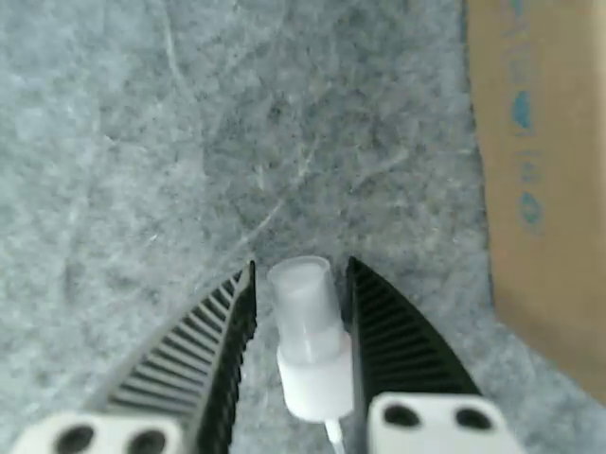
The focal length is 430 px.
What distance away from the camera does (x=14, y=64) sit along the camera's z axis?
0.128 metres

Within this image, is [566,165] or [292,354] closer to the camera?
[566,165]

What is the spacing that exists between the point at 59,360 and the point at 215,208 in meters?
0.069

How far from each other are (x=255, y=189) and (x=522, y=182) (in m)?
0.072

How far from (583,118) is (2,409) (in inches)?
6.93

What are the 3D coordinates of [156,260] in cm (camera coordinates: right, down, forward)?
(-4.5, 1.0, 13.2)

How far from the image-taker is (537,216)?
0.094 m

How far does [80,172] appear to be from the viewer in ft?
0.427

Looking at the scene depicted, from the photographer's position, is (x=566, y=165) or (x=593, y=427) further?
(x=593, y=427)

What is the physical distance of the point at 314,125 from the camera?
128 mm

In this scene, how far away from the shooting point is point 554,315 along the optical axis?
0.307 ft

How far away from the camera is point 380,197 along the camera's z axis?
13.0 cm

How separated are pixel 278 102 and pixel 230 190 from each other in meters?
0.030

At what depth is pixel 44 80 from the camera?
5.05 inches

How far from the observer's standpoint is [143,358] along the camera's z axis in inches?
3.62

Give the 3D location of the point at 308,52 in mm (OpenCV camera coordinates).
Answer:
(2, -52, 127)
